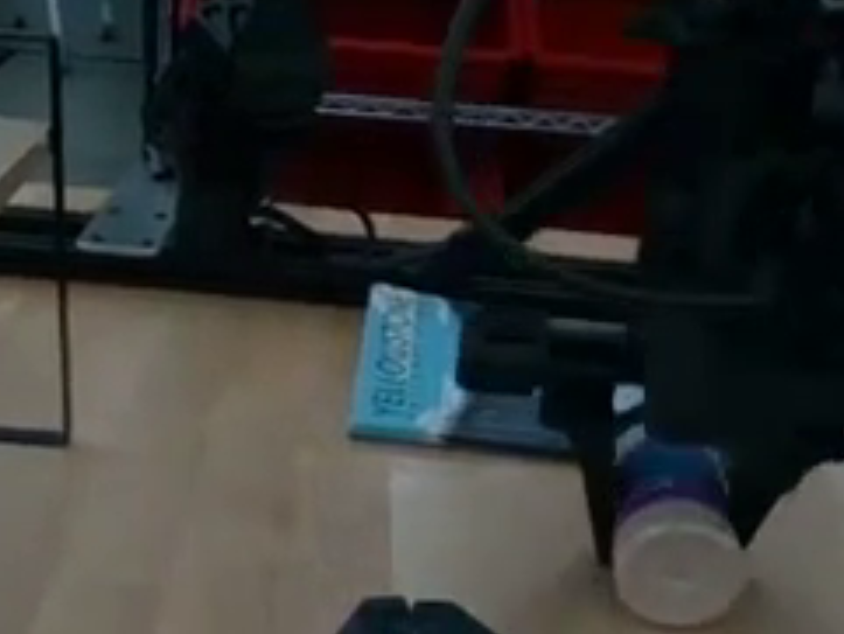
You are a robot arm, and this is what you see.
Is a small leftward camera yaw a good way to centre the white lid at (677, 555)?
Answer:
no
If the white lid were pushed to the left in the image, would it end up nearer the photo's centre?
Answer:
yes
